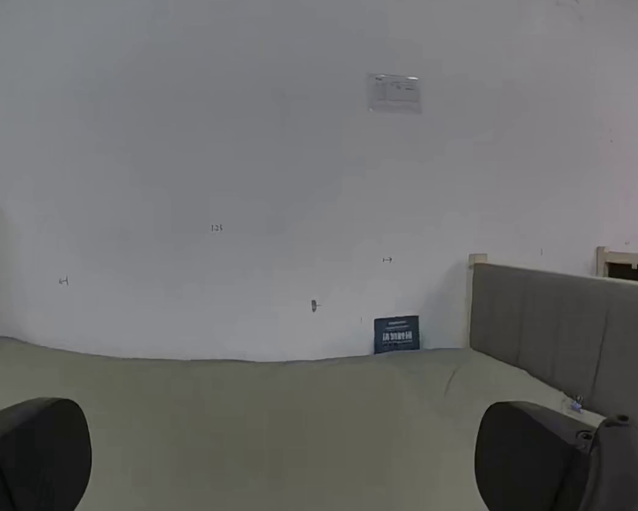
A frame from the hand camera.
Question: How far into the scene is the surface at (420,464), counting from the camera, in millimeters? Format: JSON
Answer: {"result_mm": 550}

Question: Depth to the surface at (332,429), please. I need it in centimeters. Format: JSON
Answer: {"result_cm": 70.1}

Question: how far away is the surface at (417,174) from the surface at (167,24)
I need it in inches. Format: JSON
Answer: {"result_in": 46.4}

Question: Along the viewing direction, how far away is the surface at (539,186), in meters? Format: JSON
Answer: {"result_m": 1.329}

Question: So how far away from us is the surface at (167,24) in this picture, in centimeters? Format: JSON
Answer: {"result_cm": 110.1}

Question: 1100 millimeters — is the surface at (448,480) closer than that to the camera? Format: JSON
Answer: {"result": true}

